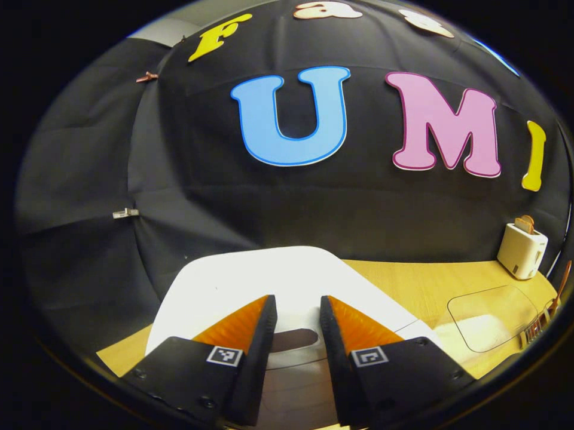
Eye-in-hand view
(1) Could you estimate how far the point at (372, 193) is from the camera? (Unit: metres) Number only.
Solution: 0.452
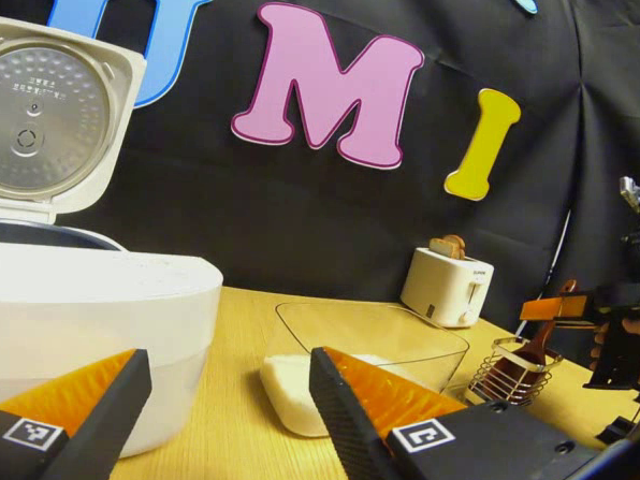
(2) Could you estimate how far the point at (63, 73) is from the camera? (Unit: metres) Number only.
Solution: 0.244
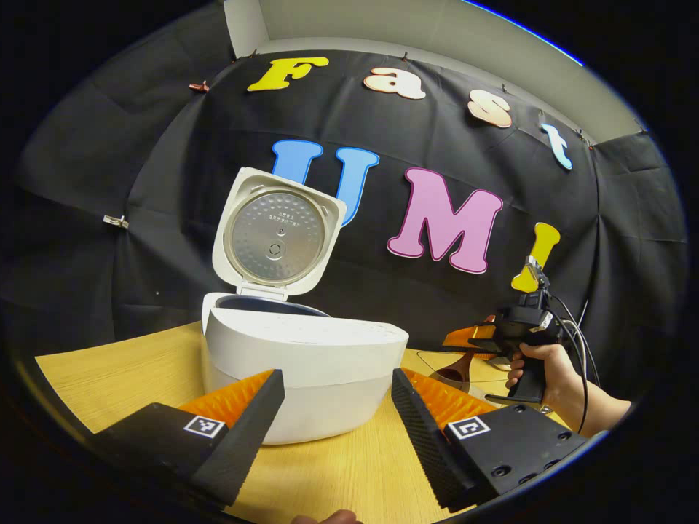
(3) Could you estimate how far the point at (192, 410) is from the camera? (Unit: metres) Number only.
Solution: 0.067
